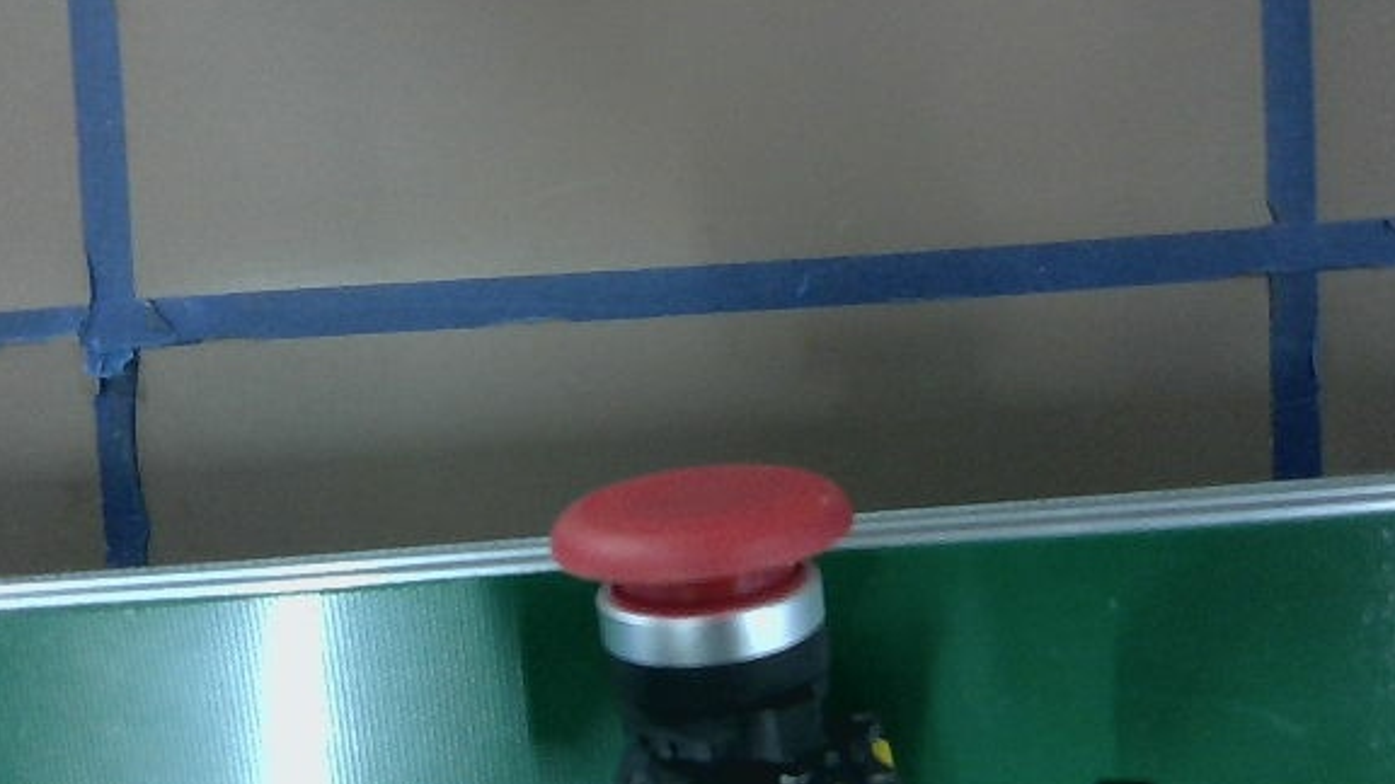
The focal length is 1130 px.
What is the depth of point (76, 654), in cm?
17.1
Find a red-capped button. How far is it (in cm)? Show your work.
Location: (703, 562)
Edges: (555, 527), (848, 527)
Apparent size = 848 − 555 = 293 px
Real size ≈ 4.0 cm
Distance from the camera = focal length × real size / apparent size = 1130 × 4.0 / 293 = 15.4 cm
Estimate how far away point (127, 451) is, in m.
0.238
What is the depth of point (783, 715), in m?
0.148
